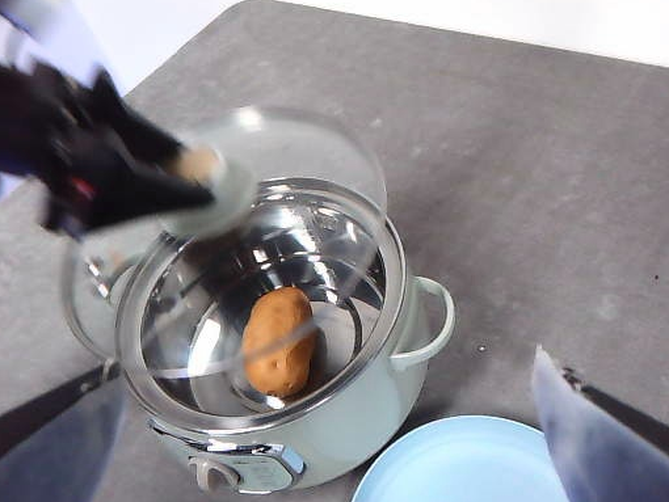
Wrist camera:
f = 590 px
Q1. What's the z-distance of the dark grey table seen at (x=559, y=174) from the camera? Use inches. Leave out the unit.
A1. 25.0

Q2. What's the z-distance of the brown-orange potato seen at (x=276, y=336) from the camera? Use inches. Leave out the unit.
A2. 18.3

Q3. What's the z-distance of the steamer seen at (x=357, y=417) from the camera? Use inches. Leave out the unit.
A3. 16.6

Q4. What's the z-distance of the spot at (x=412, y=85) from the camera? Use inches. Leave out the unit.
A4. 31.2

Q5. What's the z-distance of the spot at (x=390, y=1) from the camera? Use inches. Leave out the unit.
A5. 35.2

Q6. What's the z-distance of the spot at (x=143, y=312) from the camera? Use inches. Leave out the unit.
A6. 19.4

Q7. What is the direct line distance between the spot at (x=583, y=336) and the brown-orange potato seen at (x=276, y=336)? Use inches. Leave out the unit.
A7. 10.6

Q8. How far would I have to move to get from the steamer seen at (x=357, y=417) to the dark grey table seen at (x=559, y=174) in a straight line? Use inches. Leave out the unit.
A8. 14.5

